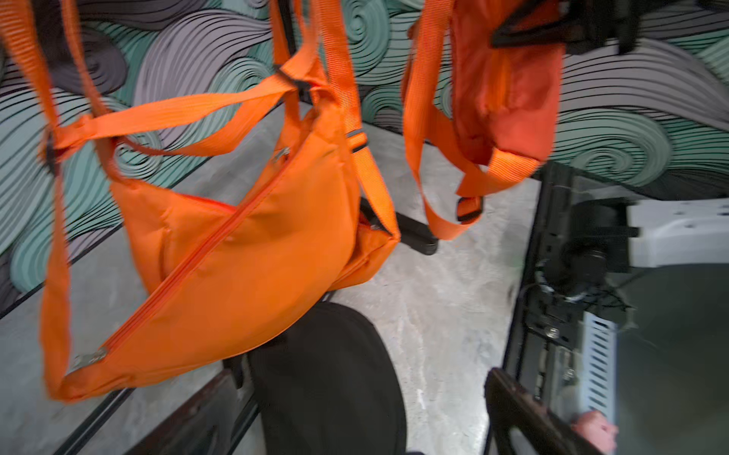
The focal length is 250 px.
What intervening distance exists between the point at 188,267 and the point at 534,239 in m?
0.544

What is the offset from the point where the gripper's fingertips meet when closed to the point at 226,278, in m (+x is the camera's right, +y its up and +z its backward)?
(-0.132, 0.007, -0.158)

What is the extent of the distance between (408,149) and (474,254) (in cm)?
27.0

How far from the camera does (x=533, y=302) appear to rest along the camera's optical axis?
0.397 meters

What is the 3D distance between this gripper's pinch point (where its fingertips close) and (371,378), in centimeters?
25.4

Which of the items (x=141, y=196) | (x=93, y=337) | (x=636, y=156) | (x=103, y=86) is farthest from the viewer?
(x=636, y=156)

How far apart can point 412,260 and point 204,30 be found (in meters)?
0.635

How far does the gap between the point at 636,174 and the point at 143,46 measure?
3.319 ft

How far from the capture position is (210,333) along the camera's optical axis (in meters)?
0.264

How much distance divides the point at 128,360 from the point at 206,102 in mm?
221

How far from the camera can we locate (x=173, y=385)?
0.354 metres

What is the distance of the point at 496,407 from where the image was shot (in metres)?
0.086

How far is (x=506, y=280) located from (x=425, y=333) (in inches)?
6.80

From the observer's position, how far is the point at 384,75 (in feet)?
2.206

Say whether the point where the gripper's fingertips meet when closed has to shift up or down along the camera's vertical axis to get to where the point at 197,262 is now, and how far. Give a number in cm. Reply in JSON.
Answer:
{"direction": "up", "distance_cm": 2.4}

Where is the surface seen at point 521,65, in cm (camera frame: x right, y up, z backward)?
(15.5, 14.9, -24.3)

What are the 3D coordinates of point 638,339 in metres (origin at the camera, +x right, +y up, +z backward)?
(0.404, -0.145, -0.369)

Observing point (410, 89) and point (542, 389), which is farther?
point (542, 389)

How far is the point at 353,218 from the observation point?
305mm

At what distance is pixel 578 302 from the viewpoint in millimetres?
393

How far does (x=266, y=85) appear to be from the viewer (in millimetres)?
178

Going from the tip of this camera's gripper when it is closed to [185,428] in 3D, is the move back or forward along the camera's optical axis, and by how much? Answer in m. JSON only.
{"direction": "back", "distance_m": 0.030}

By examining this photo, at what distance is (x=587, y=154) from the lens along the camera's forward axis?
56.1 centimetres

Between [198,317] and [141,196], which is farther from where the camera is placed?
[198,317]

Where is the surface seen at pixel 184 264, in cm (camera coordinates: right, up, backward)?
(-16.0, -2.8, -23.4)

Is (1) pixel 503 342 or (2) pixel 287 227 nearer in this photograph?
(2) pixel 287 227

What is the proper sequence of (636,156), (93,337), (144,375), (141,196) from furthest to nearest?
1. (636,156)
2. (93,337)
3. (144,375)
4. (141,196)
